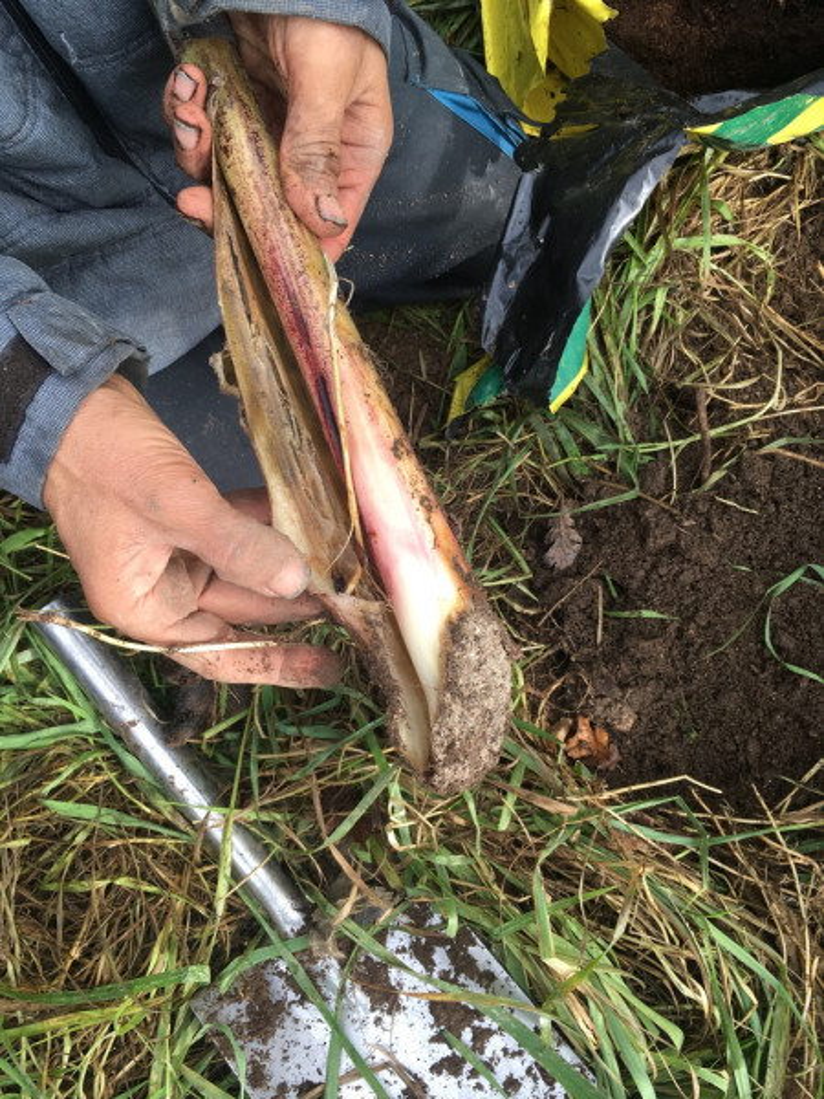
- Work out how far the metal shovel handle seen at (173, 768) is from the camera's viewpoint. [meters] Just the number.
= 0.671
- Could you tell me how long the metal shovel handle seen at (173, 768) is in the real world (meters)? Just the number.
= 0.210
